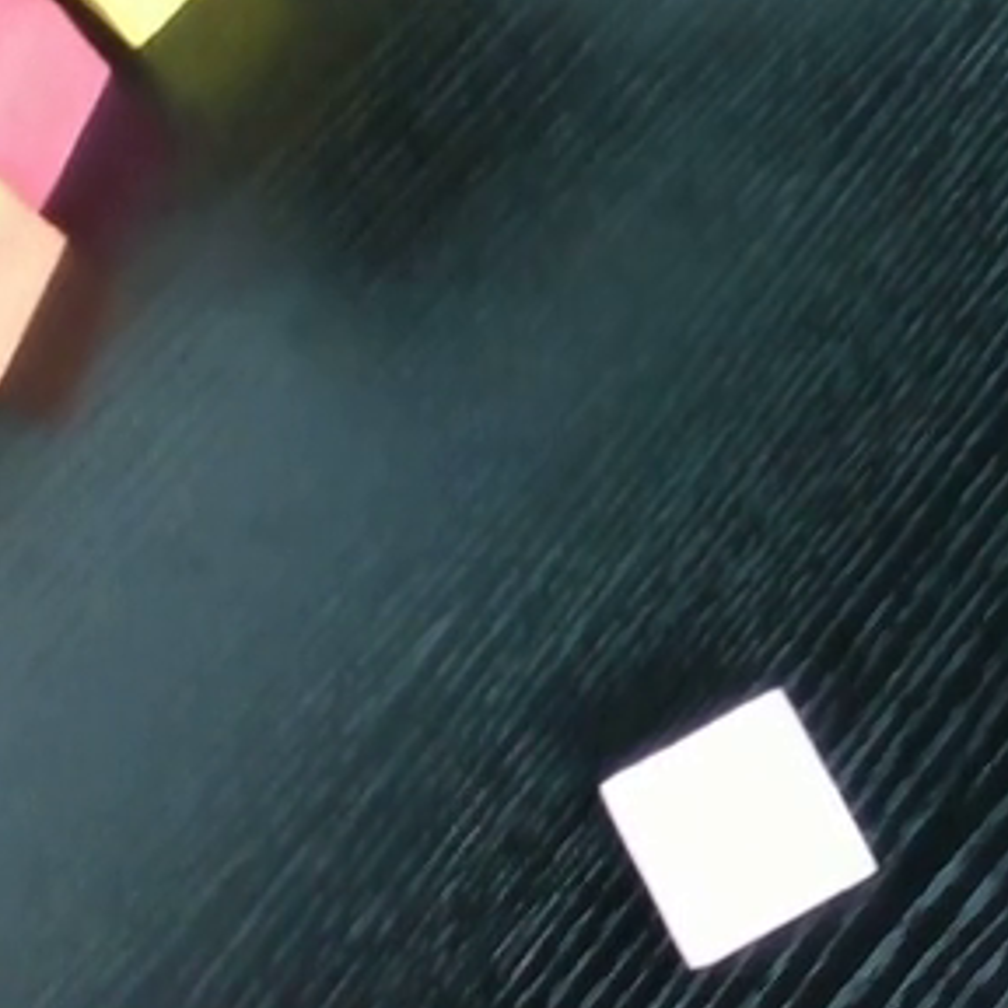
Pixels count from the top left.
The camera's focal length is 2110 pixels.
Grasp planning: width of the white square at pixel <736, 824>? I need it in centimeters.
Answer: 3.9
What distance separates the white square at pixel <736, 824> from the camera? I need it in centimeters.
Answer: 38.4
